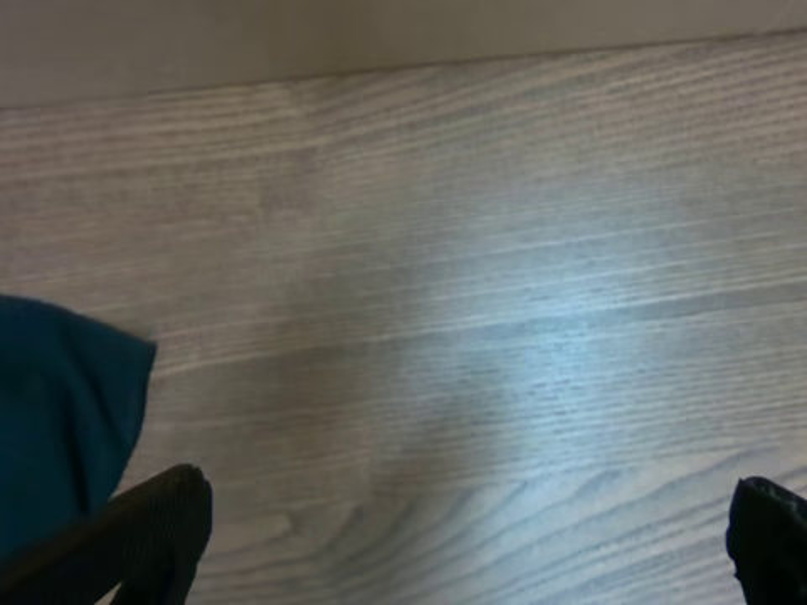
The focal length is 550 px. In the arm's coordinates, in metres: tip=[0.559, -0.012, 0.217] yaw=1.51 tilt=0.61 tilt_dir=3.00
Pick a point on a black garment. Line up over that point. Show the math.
Black garment: pixel (39, 372)
Where the gripper would land: (449, 419)
Offset right in the picture: about -0.222 m
Offset up in the picture: about 0.024 m
Picture right, in the arm's axes = (cos(yaw), sin(yaw)) = (cos(1.51), sin(1.51)) = (0.061, 0.998)
Picture up, in the arm's axes = (-sin(yaw), cos(yaw)) = (-0.998, 0.061)
Move = offset right * picture right + offset up * picture up = -0.222 * (0.061, 0.998) + 0.024 * (-0.998, 0.061) = (-0.037, -0.220) m
New position = tip + move = (0.559, -0.012) + (-0.037, -0.220) = (0.522, -0.232) m
Length of the move = sqrt((-0.037)^2 + (-0.220)^2) = 0.223 m
Already lined up (within 0.02 m)? 0.223 >= 0.02, so no
